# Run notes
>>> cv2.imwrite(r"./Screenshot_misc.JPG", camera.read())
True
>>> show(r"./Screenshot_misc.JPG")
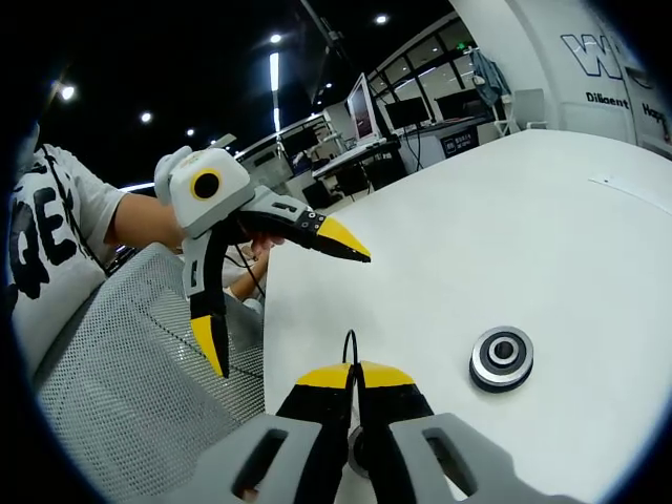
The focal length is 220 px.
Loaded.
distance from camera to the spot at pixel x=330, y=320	227mm
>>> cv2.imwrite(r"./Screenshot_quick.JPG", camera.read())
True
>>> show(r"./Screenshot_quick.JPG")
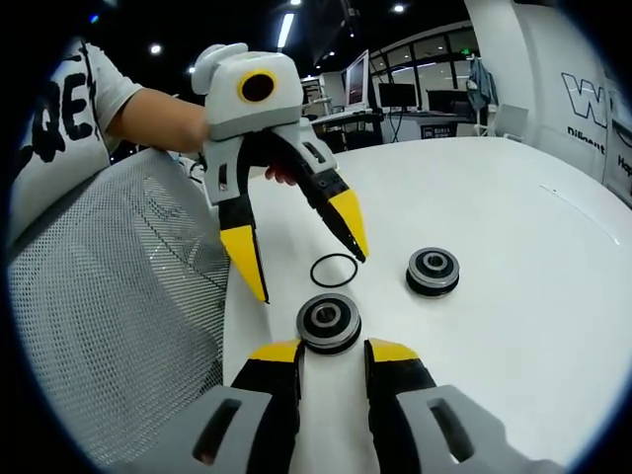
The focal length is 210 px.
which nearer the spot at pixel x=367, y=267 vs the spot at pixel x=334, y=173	the spot at pixel x=334, y=173
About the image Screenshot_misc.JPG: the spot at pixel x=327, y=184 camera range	3349mm
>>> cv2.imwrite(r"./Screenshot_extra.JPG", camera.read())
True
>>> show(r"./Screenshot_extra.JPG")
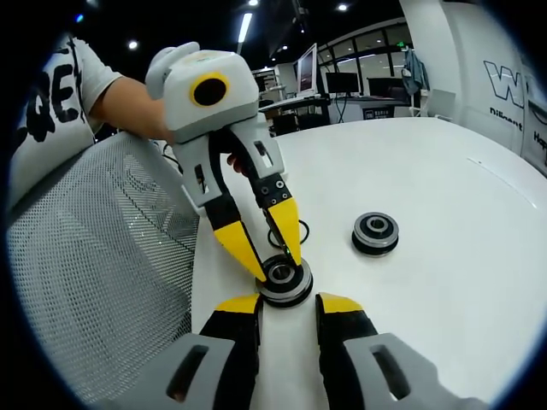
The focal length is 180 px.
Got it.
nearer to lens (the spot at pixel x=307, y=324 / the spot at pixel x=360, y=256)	the spot at pixel x=307, y=324
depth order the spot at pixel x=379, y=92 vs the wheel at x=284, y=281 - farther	the spot at pixel x=379, y=92
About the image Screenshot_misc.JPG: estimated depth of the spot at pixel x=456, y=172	452mm
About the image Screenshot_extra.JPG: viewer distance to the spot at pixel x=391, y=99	1525mm
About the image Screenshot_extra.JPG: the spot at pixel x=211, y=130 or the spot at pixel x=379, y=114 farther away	the spot at pixel x=379, y=114
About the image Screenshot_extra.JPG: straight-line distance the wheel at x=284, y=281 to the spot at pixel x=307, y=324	36mm
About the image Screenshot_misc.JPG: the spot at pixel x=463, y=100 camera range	1937mm
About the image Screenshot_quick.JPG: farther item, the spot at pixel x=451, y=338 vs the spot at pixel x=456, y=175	the spot at pixel x=456, y=175
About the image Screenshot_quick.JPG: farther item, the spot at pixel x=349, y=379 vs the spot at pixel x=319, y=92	the spot at pixel x=319, y=92
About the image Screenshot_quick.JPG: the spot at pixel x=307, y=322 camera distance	128mm
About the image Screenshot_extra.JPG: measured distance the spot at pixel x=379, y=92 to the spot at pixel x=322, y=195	3039mm
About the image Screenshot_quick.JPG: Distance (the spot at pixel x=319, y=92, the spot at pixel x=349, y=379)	4644mm
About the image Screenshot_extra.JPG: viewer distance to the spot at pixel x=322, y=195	234mm
